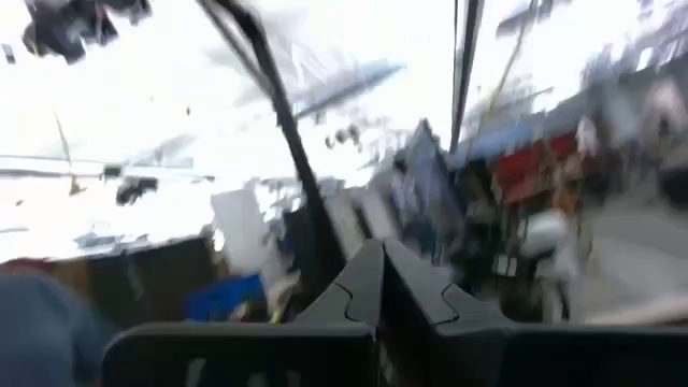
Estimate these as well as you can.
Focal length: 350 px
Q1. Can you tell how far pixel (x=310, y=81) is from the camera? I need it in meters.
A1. 3.326 meters.

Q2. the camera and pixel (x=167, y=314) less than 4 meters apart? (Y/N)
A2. Y.

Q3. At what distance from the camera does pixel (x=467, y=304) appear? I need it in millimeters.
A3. 65 millimeters.

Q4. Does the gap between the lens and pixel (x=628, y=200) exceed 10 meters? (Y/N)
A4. N.

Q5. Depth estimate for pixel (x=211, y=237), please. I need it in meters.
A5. 3.475 meters.

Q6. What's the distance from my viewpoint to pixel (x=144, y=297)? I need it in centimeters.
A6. 272.2 centimeters.

